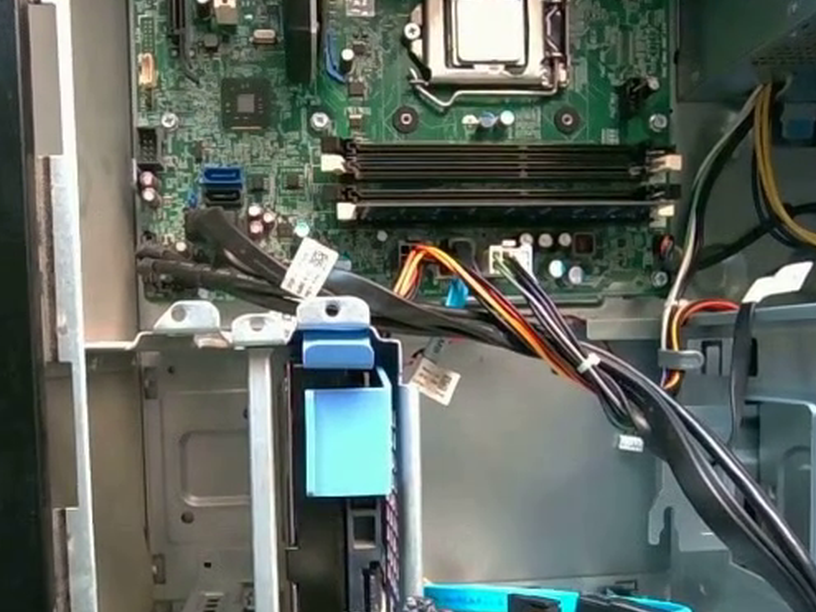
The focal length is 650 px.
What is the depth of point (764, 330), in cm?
24.7
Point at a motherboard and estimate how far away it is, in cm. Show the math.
Pixel: (366, 117)
Opposite edges: (136, 142), (670, 142)
Size in pixels = 670 - 136 = 534 px
True size ≈ 24.3 cm
Distance from the camera = focal length · true size / size in pixels = 650 · 24.3 / 534 = 29.6 cm
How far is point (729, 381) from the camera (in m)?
0.246
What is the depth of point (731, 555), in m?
0.276
